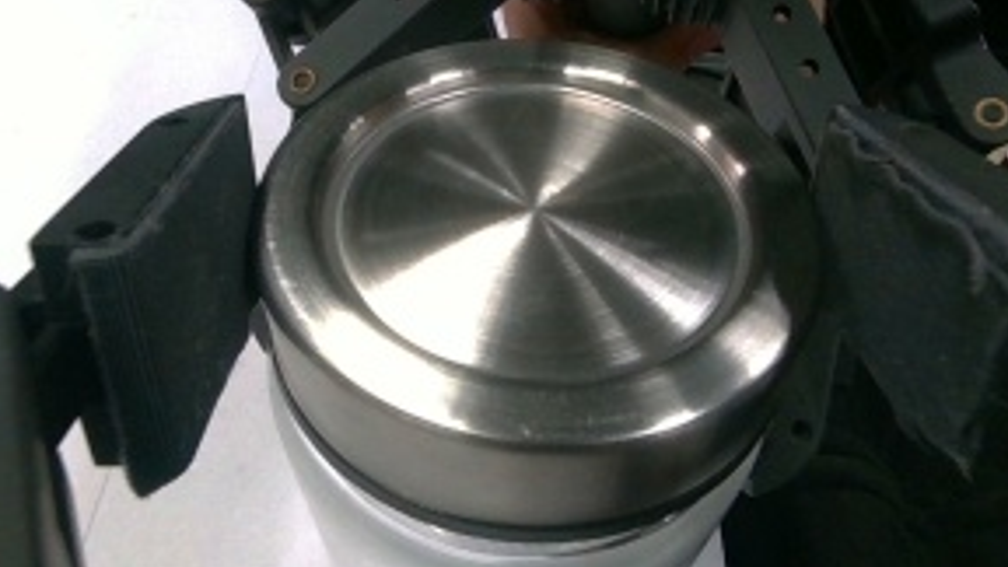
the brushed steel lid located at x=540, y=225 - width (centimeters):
6
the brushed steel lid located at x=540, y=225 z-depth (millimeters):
91
